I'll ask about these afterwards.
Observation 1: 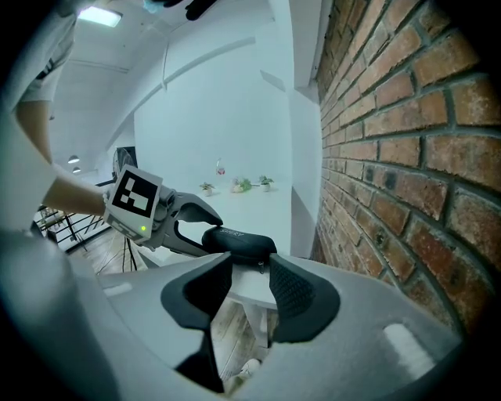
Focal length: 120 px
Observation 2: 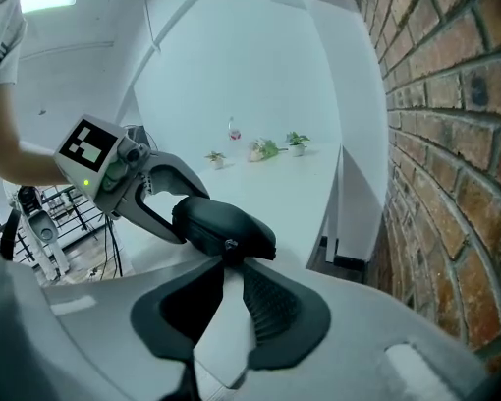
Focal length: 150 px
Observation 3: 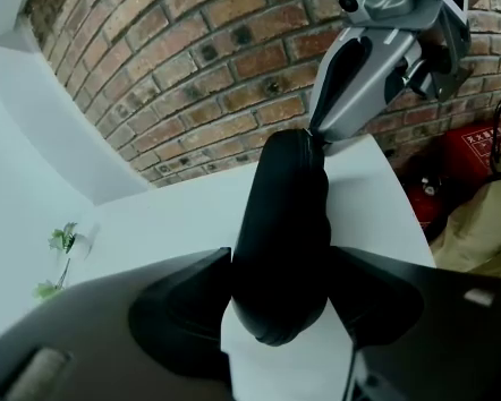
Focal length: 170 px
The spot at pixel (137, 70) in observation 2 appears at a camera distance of 1.13 m.
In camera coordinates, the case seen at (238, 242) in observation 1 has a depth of 0.18 m.
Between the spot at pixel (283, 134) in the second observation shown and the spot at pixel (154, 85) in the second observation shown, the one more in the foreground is the spot at pixel (283, 134) in the second observation shown.
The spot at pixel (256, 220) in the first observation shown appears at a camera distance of 0.37 m.
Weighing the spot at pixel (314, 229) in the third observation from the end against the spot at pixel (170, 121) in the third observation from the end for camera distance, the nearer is the spot at pixel (314, 229) in the third observation from the end.
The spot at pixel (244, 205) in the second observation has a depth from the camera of 0.27 m.
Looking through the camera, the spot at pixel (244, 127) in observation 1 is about 0.82 m away.
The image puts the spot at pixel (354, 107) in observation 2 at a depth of 0.45 m.
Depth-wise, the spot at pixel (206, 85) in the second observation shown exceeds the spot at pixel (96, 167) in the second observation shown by 0.71 m.
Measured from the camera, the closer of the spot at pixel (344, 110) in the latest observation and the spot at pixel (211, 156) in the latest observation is the spot at pixel (344, 110) in the latest observation.
